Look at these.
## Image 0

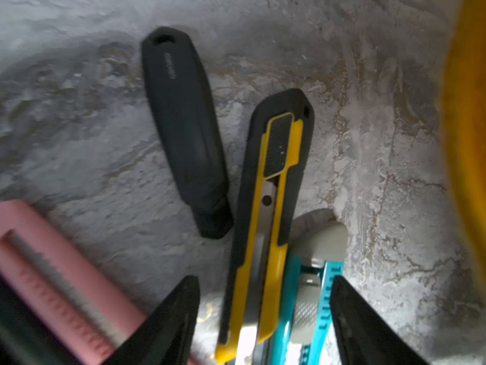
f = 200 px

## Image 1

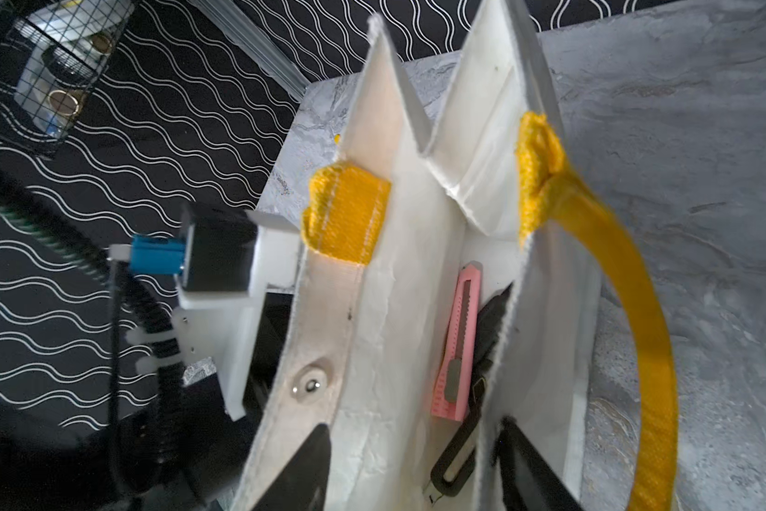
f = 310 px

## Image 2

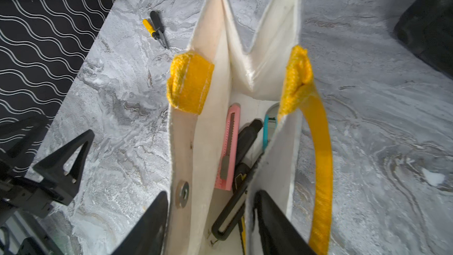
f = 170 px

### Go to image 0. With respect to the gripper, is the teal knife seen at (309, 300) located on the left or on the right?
My answer: right.

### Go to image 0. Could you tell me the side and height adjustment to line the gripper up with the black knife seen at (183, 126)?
Just 0.042 meters left and 0.061 meters up.

